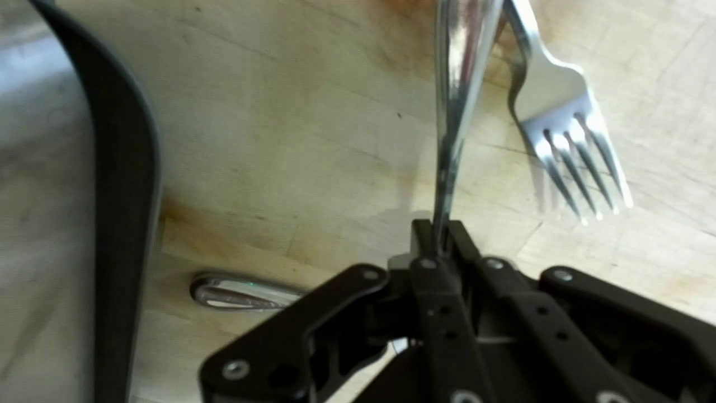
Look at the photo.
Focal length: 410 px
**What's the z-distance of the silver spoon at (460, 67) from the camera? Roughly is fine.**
~0.13m.

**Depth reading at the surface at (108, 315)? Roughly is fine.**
~0.16m.

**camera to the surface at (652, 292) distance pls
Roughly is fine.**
~0.21m.

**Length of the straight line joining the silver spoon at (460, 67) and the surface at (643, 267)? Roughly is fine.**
~0.14m.

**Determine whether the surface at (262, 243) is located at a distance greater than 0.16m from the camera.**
Yes.

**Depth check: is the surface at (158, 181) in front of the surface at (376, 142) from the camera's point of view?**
Yes.

